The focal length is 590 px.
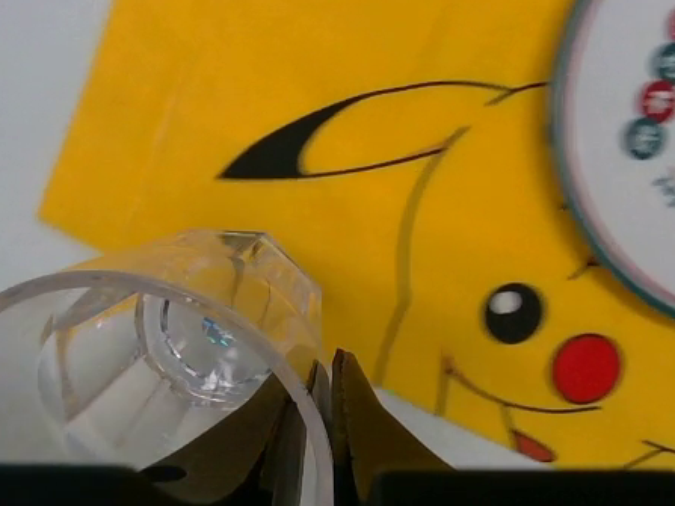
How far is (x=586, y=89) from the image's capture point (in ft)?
0.833

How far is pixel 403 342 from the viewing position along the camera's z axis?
28.0 cm

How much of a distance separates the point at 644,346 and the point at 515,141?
0.372 ft

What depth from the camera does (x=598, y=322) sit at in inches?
10.69

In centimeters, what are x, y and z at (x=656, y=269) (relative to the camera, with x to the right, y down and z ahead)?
(14.0, 0.7, 25.6)

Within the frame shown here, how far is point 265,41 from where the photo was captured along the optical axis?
273 mm

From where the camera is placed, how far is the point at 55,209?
0.288 meters

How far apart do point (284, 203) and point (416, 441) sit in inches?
7.88

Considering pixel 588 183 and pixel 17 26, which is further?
pixel 17 26

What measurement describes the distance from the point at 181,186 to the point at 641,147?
208 millimetres

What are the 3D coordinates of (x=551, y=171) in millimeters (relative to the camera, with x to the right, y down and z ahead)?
(96, -36, 267)

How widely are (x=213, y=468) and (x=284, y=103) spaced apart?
22.1 centimetres

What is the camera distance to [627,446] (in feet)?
0.902

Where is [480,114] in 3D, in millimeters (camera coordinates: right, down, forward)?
(64, -62, 268)

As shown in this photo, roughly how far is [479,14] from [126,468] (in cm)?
26.9

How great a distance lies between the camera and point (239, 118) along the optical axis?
27.7cm

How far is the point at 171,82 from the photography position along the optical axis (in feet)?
0.911

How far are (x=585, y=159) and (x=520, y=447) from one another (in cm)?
13.8

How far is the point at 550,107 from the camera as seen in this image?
26.6 cm

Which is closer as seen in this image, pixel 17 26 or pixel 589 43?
pixel 589 43

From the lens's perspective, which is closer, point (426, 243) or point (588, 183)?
point (588, 183)
